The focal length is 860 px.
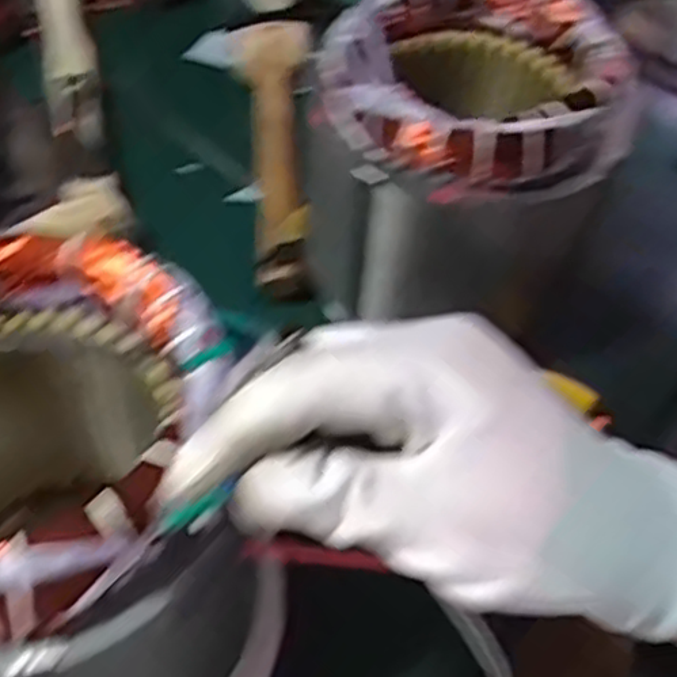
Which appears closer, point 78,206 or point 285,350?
point 285,350

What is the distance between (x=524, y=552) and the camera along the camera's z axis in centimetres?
22.8

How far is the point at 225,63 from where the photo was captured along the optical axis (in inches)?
27.74

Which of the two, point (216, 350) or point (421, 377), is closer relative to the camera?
point (421, 377)

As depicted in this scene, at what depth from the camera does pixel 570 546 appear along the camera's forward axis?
23.3cm

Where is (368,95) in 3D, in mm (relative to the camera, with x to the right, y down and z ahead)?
(13, -110, 390)

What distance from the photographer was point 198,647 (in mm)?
318

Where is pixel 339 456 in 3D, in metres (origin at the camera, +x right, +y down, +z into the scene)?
(0.000, 0.032, 0.232)

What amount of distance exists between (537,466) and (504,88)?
0.302 meters

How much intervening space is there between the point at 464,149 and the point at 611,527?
0.193 m

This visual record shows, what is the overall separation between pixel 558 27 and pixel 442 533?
1.085 feet

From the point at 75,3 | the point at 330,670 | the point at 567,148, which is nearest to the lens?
the point at 330,670

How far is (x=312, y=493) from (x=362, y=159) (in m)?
0.221

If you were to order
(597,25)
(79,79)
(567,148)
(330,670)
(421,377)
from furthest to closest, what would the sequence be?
(79,79) → (597,25) → (567,148) → (330,670) → (421,377)

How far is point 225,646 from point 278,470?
0.131 metres

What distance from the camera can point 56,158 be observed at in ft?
1.859

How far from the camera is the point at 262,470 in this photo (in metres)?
0.223

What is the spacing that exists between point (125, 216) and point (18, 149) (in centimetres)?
11.0

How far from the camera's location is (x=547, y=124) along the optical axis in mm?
376

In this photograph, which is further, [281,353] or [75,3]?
[75,3]

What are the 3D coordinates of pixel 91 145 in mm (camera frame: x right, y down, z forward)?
(-171, -133, 578)

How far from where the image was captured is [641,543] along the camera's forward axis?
24.5 cm

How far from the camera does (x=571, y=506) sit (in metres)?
0.238
